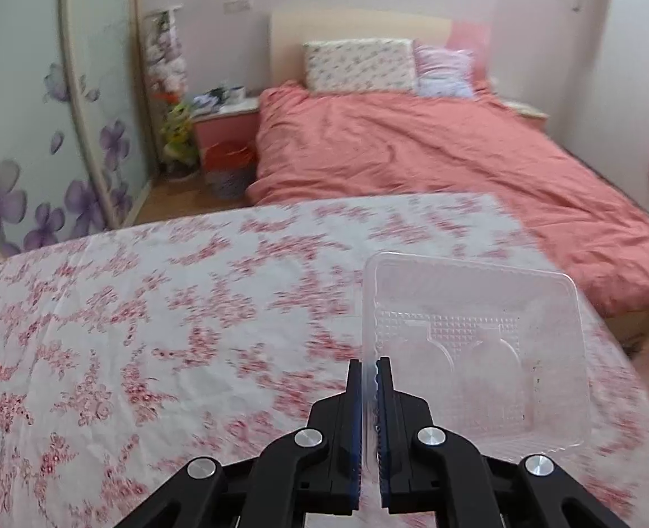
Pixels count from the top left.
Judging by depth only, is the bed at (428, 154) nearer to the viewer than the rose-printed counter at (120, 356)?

No.

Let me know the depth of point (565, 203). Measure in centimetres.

95.9 centimetres.

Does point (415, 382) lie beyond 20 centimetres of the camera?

No.

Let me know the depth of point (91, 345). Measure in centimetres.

26.3 centimetres.

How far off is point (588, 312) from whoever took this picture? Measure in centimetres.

27.1 centimetres.

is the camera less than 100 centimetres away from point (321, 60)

No.

